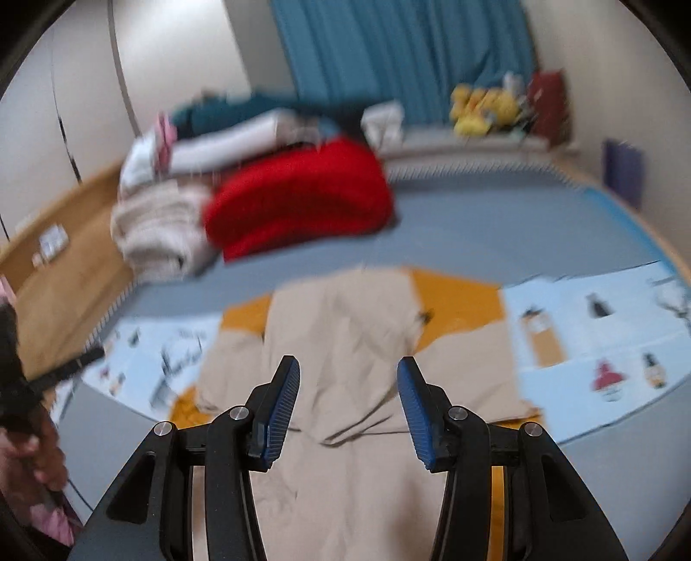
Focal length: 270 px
Operator: Need depth of the point at x=233, y=192 from the camera.
Robot: 0.642 m
Operator: The point at x=447, y=264 and the point at x=451, y=225: which one is nearer to the camera?
Robot: the point at x=447, y=264
Operator: Depth to the point at x=172, y=162, please.
Robot: 0.724 m
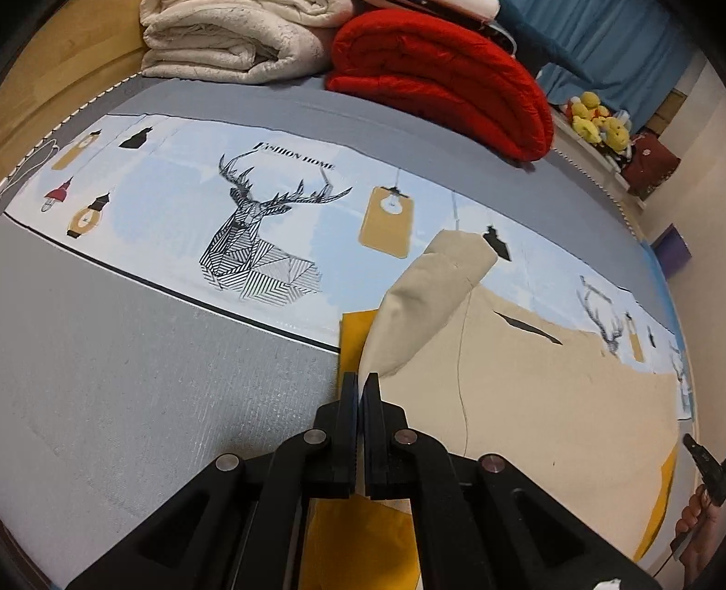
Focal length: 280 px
Operator: Need depth of the point at x=182, y=435 from the camera.
Robot: 0.162 m
Operator: The point at x=175, y=121 and the point at x=439, y=84: which one is nearer to the camera?
Robot: the point at x=175, y=121
Operator: Depth to the point at x=331, y=363, please.
Robot: 0.228 m
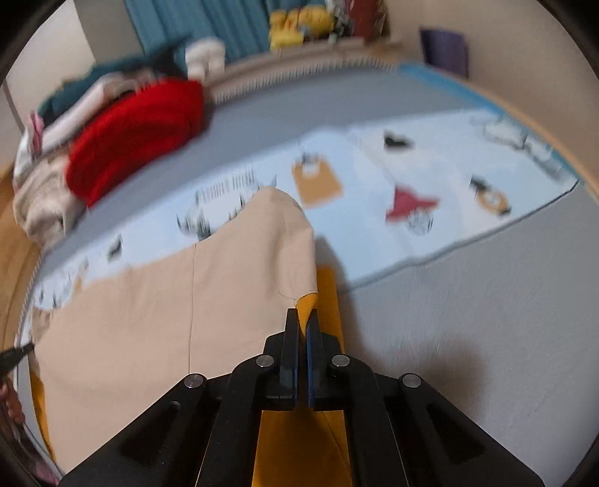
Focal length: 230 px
Operator: Need depth of the point at x=201, y=330 from the camera.
Robot: 0.208 m
Operator: The point at x=383, y=215 and the point at x=195, y=148: which one is nearer to the camera?
Robot: the point at x=383, y=215
Operator: Depth to the point at x=327, y=158, please.
Robot: 0.353 m
